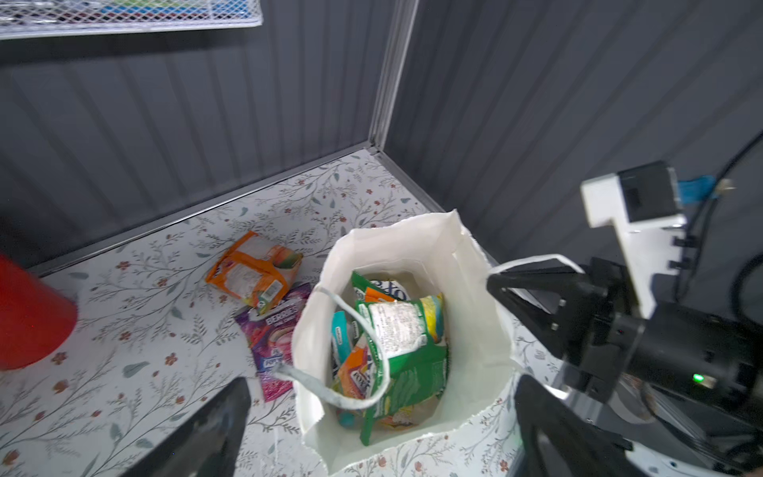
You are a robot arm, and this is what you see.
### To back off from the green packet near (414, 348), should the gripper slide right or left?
Left.

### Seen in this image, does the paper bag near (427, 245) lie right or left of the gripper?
Right.

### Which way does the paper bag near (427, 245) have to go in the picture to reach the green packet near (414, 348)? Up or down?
Down.

